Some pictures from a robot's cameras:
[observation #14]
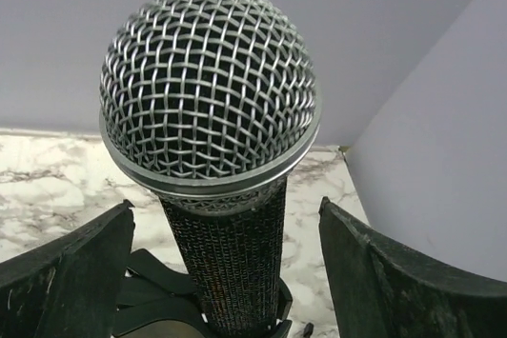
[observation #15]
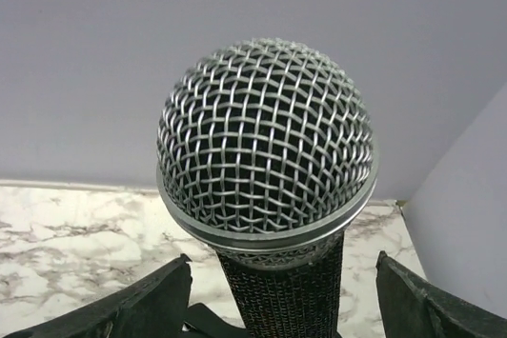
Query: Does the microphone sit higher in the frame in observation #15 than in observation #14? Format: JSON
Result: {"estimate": "no"}
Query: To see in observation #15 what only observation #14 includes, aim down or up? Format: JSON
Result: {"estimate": "down"}
